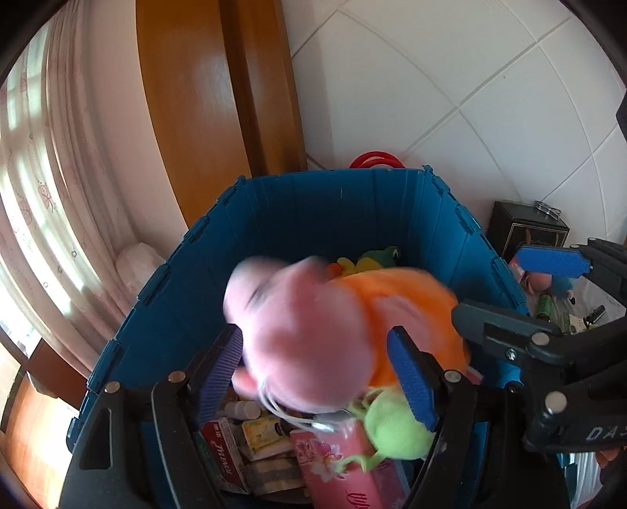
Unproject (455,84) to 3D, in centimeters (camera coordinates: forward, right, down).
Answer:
(44.1, 39.7, -50.4)

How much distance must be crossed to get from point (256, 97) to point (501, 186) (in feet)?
2.539

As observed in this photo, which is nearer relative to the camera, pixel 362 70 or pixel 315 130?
pixel 362 70

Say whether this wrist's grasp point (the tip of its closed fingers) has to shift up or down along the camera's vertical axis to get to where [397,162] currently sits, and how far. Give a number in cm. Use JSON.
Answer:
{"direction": "up", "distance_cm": 31.9}

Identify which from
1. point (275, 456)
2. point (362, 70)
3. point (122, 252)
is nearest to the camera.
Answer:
point (275, 456)

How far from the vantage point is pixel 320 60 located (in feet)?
1.618

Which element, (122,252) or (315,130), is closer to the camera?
(315,130)

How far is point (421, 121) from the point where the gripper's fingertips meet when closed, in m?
0.692

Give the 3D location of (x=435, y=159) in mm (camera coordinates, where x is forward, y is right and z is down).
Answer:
(614, 369, -318)

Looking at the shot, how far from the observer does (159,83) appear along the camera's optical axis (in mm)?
468

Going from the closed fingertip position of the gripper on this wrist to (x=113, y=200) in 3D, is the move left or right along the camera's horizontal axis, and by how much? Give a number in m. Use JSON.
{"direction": "left", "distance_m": 0.912}

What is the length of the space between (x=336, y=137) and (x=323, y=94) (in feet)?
0.486

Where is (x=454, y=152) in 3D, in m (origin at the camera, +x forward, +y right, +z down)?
(0.574, 0.423, -0.336)

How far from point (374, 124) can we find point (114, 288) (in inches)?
49.95

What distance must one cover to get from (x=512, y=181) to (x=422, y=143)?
0.332 meters

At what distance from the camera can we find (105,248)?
2.662ft

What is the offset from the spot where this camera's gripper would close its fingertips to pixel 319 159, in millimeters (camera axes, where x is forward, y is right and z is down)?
(601, 21, -376)

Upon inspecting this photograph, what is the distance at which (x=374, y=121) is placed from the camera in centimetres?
60.5

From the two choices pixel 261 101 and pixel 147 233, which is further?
pixel 147 233

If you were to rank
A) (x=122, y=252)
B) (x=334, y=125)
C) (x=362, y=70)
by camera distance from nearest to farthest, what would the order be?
1. (x=362, y=70)
2. (x=334, y=125)
3. (x=122, y=252)

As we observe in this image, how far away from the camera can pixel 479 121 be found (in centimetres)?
48.1

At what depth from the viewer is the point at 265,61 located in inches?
17.18

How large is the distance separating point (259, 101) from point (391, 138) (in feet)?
1.279

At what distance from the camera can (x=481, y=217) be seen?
66.1cm

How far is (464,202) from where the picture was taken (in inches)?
25.79

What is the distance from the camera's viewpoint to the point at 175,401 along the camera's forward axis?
60 millimetres

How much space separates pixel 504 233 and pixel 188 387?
0.803 meters
